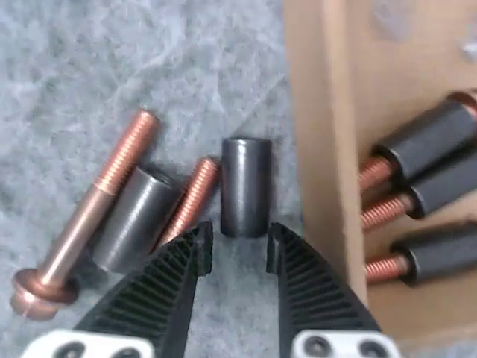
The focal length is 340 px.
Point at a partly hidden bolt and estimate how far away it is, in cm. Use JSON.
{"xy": [190, 200], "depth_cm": 12.8}
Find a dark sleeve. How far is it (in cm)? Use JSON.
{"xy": [246, 187], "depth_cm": 12.3}
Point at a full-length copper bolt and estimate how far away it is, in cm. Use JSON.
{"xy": [83, 230], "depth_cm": 11.9}
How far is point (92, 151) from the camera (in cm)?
12.7
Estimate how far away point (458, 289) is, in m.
0.140
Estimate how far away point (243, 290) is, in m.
0.144
